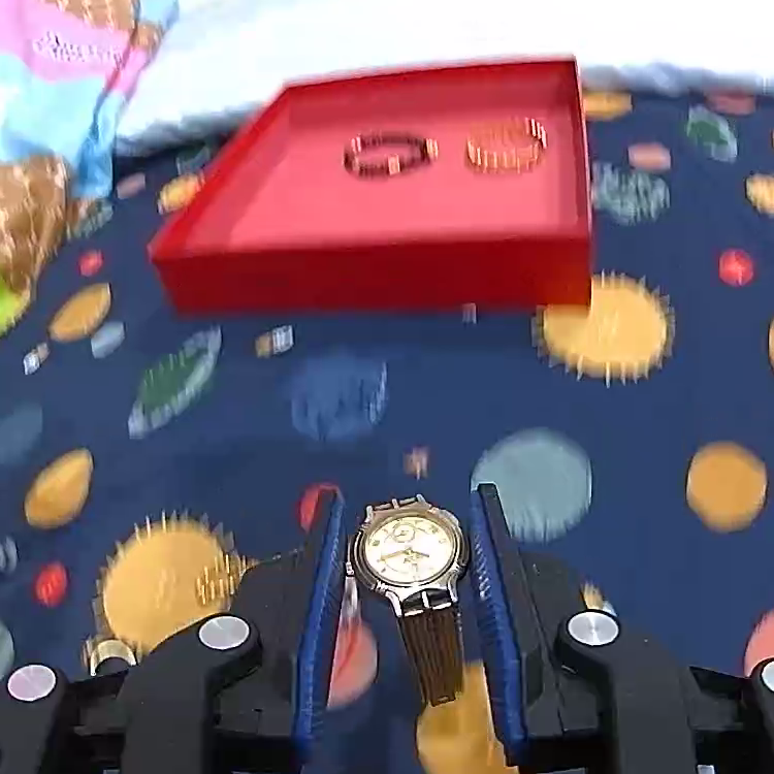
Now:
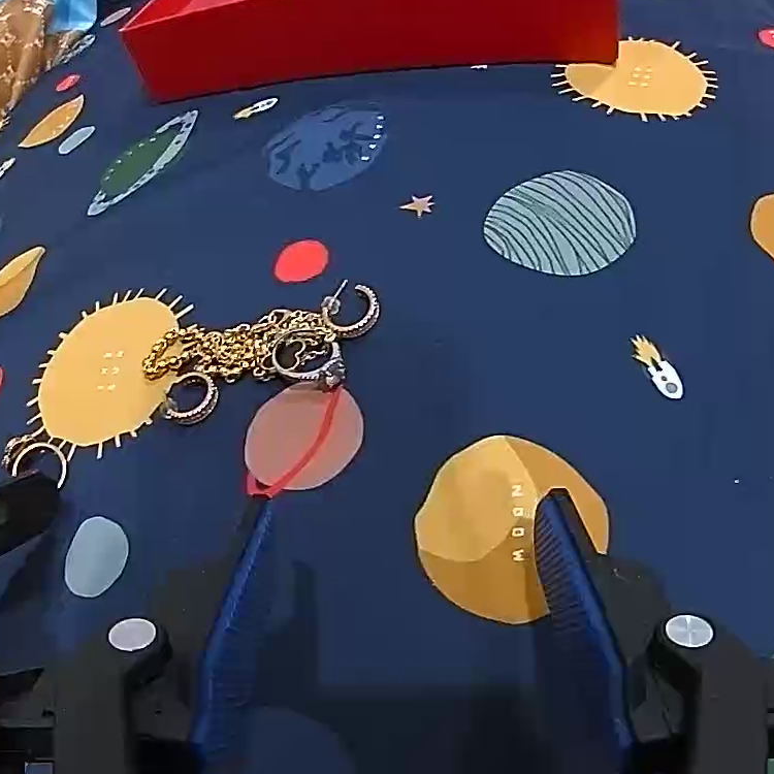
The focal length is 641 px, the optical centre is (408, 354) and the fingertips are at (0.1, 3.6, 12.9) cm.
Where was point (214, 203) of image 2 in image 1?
[244, 442]
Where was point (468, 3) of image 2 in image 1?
[459, 262]
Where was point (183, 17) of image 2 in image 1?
[207, 251]
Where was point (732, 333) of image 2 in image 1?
[662, 583]
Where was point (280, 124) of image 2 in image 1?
[297, 364]
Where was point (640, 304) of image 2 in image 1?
[590, 562]
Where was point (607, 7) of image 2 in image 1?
[583, 256]
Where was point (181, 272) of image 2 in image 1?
[218, 499]
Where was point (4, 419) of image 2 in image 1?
[74, 618]
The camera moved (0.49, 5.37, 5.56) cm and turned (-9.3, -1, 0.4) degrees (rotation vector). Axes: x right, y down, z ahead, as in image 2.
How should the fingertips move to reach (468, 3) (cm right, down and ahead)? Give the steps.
In image 1: (459, 262)
Lens distortion: too large to triangulate
Estimated depth ~ 23.7 cm
Right of the camera ~ 2.5 cm
Down from the camera ~ -14.6 cm
From the fingertips = (right, down, depth) - fingertips = (2.5, -14.6, 23.7) - (0.1, 3.6, 12.9) = (2.4, -18.2, 10.8) cm
If I closed now, would that point be between the fingertips? no
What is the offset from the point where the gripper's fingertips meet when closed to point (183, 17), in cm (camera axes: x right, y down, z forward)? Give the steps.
In image 1: (207, 251)
Lens distortion: too large to triangulate
Estimated depth ~ 26.1 cm
Right of the camera ~ -10.7 cm
Down from the camera ~ -16.1 cm
From the fingertips = (right, down, depth) - fingertips = (-10.7, -16.1, 26.1) - (0.1, 3.6, 12.9) = (-10.8, -19.7, 13.2) cm
If I closed now, would that point be between the fingertips? no
